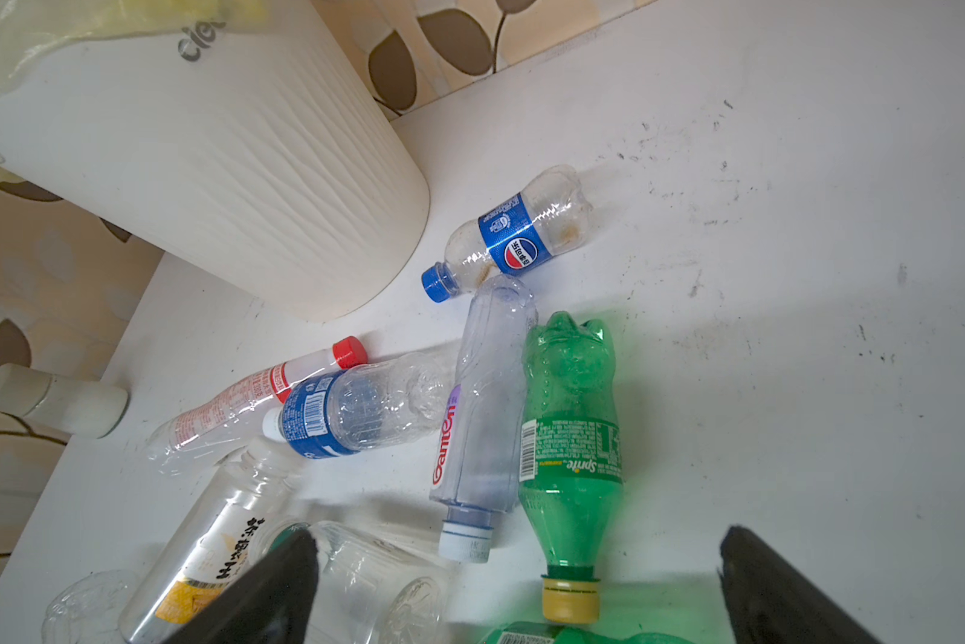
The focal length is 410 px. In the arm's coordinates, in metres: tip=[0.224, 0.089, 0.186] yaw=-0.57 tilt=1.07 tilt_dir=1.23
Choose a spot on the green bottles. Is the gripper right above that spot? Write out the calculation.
Green bottles: at (572, 434)
Spot straight below the gripper: (636, 573)
Offset right in the picture: about -0.016 m
Offset up in the picture: about 0.061 m
Picture right, in the arm's axes = (cos(yaw), sin(yaw)) = (cos(-0.57), sin(-0.57)) = (0.842, -0.540)
Picture up, in the arm's axes = (-sin(yaw), cos(yaw)) = (0.540, 0.842)
Move = offset right * picture right + offset up * picture up = -0.016 * (0.842, -0.540) + 0.061 * (0.540, 0.842) = (0.019, 0.060) m
Goal = tip + move = (0.224, 0.089) + (0.019, 0.060) = (0.243, 0.149) m
Length of the move = sqrt(0.019^2 + 0.060^2) = 0.063 m
Lined up (within 0.02 m)? 0.063 >= 0.02, so no
